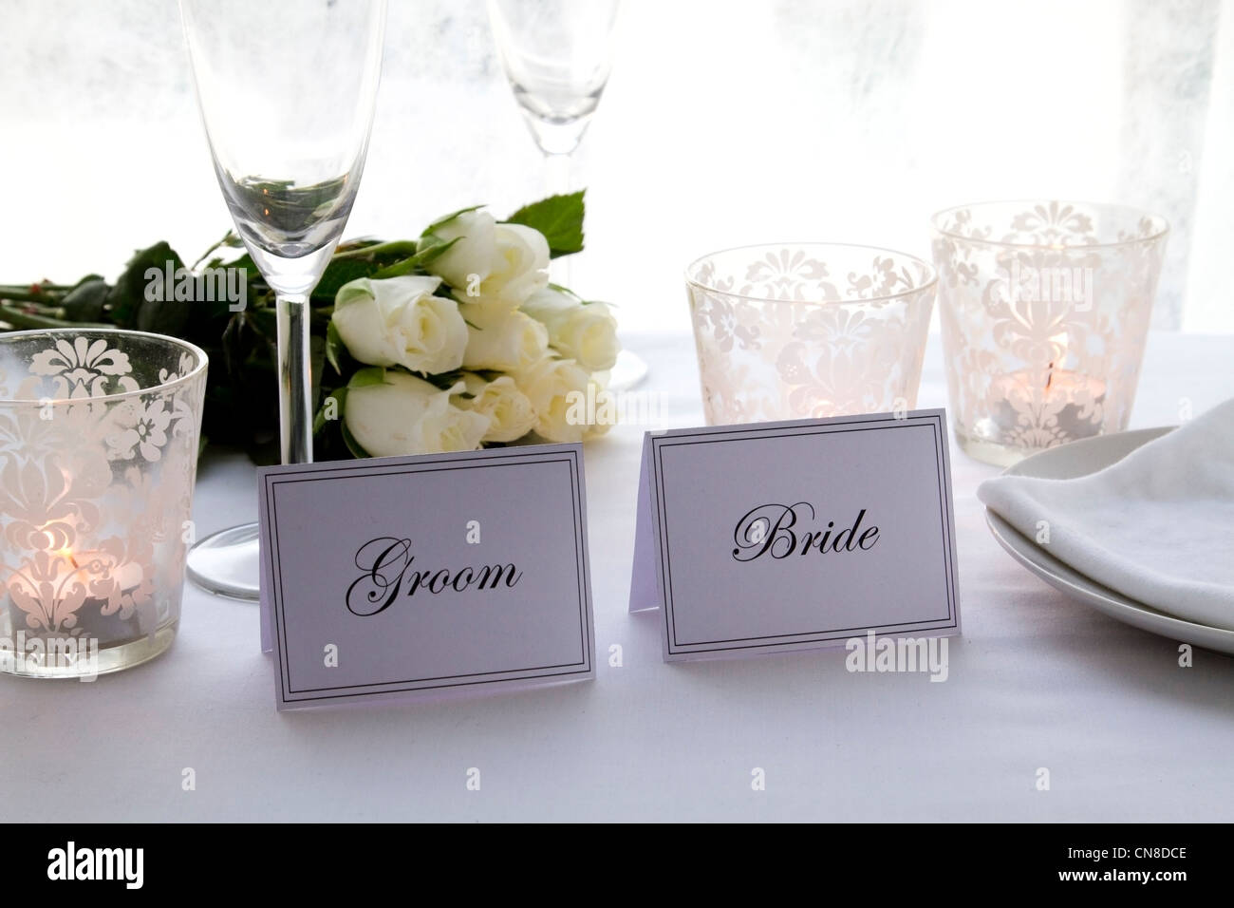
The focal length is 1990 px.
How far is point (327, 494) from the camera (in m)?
0.554
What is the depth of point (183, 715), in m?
0.550
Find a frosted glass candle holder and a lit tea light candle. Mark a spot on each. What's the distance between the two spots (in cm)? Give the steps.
Frosted glass candle holder: at (1044, 320), depth ≈ 70.3 cm
Lit tea light candle: at (1044, 407), depth ≈ 71.5 cm
Offset in the image plane ≈ 3.1 cm
Depth offset = 71.5 - 70.3 = 1.2 cm
Straight-line distance = √(offset in the image plane² + depth offset²) = √(3.1² + 1.2²) = 3.3 cm
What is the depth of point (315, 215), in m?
0.556
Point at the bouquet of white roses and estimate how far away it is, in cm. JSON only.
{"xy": [467, 345], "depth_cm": 67.1}
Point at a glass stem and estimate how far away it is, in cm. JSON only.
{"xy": [294, 379], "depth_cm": 57.7}
